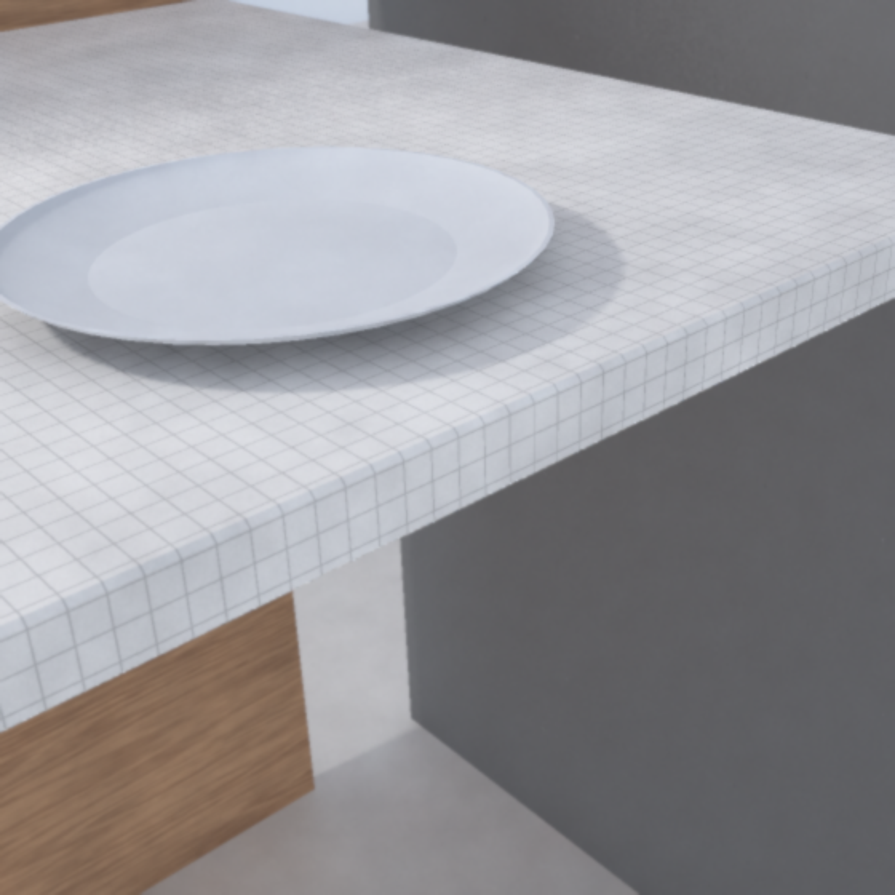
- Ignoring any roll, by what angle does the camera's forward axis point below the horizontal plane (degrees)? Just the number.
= 29
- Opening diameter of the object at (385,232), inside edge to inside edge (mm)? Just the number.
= 223
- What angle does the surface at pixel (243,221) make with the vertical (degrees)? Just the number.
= 90
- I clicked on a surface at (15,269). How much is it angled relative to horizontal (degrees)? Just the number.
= 20
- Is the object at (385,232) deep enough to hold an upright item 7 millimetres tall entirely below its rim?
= yes
